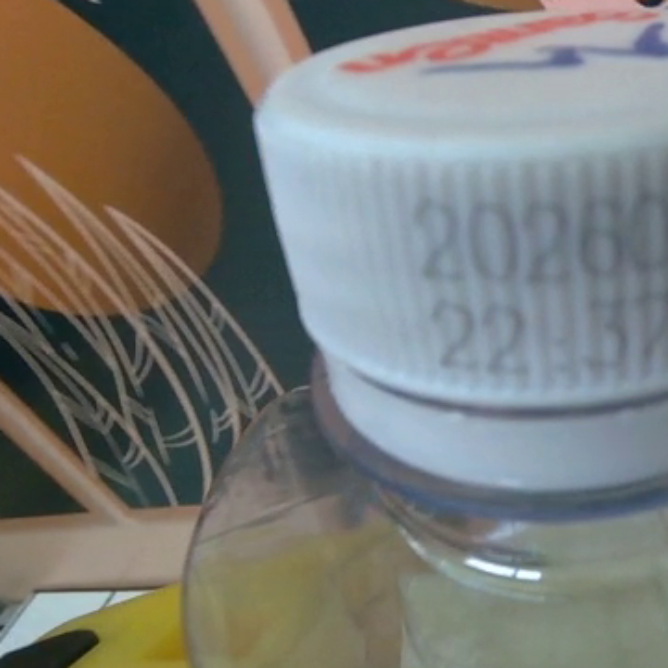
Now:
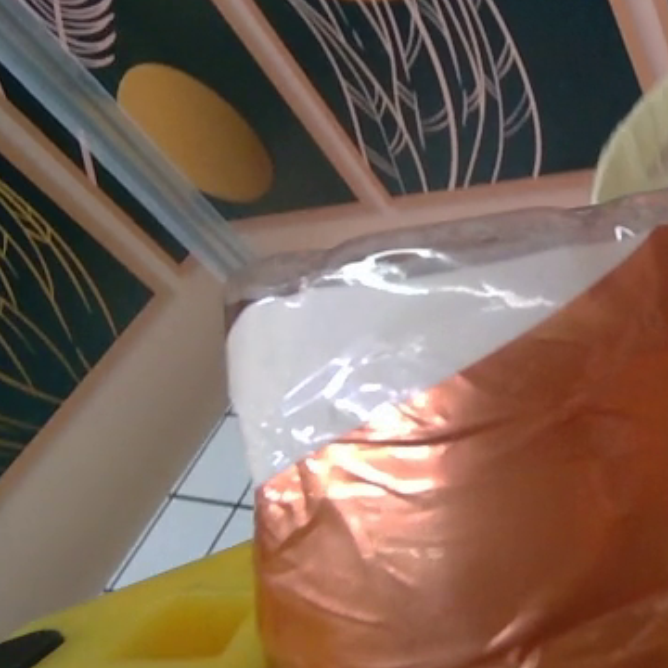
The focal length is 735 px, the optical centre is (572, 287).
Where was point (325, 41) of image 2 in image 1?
[25, 350]
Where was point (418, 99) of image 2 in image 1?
[155, 415]
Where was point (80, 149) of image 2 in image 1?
out of view
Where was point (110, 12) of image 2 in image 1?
out of view
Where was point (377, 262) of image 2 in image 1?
moved
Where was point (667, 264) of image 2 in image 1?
moved
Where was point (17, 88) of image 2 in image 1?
out of view
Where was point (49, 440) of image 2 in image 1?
out of view
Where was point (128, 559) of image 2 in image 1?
out of view
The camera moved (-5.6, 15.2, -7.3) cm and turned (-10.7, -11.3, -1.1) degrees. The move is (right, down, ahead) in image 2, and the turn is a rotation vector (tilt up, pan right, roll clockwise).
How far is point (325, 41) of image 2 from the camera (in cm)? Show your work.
In image 1: (25, 350)
Lens distortion: too large to triangulate
Depth by eye ~ 63.8 cm
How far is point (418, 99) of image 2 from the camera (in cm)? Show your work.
In image 1: (155, 415)
Lens distortion: small
Corrected for the turn = (155, 415) rotated by (10.7, 11.3, 1.1) degrees = (333, 265)
Shift in y = 265 - 99 = 166 px
Pixels from centre = 265 - 287 = -22 px
Depth = (focal length * move down - pixels from centre * move ahead) / shift = (735 * 15.2 - (-22) * (-7.3)) / 166 = (11172 - 160.6) / 166 = 11011.4 / 166 = 66.3 cm
